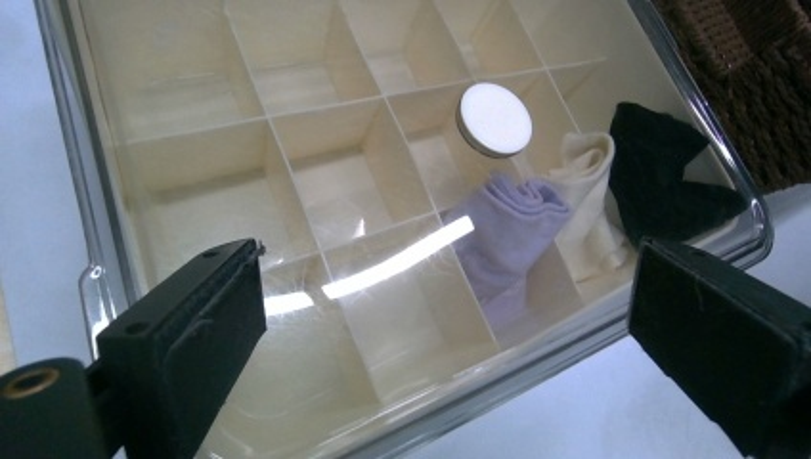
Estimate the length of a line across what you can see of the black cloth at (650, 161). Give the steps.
Real size ≈ 8.4 cm
Edge pixels: (615, 106), (697, 235)
Size in pixels = √((697 − 615)² + (235 − 106)²) = 153 px
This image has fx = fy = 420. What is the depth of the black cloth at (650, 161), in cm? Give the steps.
Depth = focal length × real size ÷ size in pixels = 420 × 8.4 ÷ 153 = 23.1 cm
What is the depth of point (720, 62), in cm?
28.1
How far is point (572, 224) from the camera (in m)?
0.223
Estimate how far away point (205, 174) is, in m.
0.201
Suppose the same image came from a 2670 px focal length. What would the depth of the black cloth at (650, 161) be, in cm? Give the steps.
Depth = focal length × real size ÷ size in pixels = 2670 × 8.4 ÷ 153 = 146.6 cm
